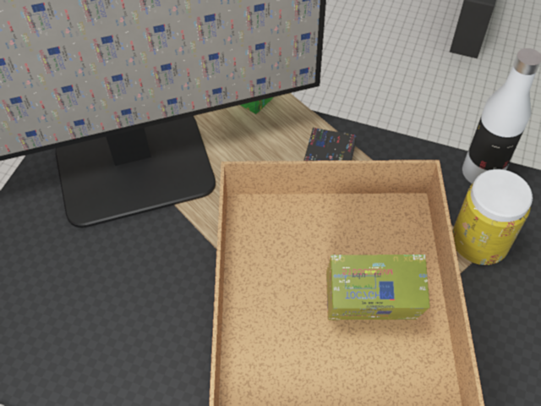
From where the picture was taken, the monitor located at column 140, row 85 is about eight hundred ninety-two millimetres away.
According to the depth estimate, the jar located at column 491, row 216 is eight hundred forty millimetres from the camera.
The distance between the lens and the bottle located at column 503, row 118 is eight hundred ninety-one millimetres.
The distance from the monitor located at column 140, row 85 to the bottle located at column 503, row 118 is four hundred seventy-seven millimetres.
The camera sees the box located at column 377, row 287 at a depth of eight hundred thirteen millimetres.
